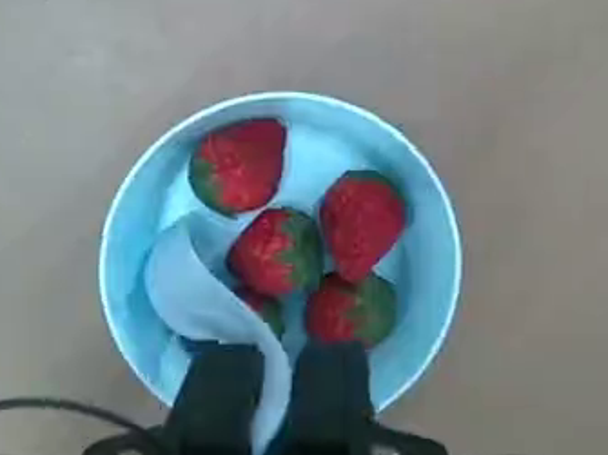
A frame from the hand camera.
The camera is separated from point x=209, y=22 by 10 inches.
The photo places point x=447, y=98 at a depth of 11 inches.
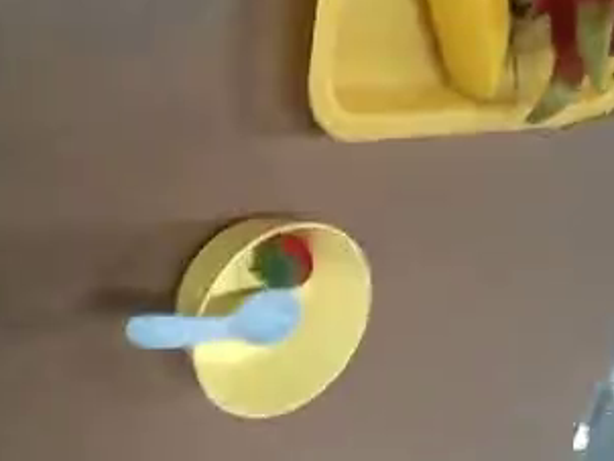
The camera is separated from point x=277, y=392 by 18 inches.
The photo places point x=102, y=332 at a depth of 17 inches.
